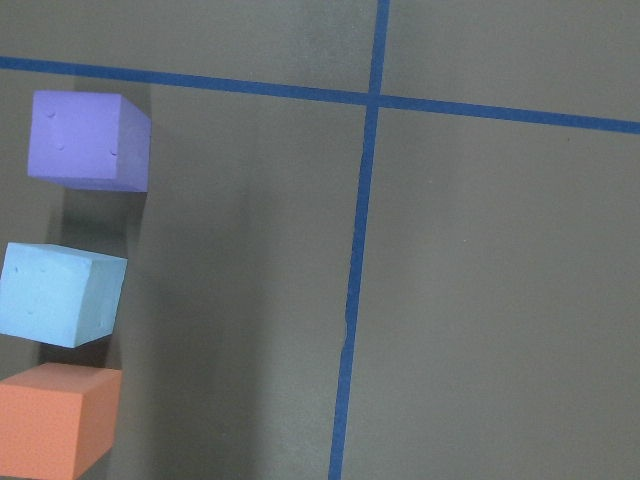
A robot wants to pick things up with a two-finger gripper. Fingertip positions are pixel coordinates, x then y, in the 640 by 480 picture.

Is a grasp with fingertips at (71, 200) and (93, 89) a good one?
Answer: Yes

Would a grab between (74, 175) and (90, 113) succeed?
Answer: No

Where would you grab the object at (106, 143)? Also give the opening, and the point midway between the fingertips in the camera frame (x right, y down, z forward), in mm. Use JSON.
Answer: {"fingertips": [[94, 201], [96, 90]], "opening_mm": 85, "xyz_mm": [-169, -70, 346]}

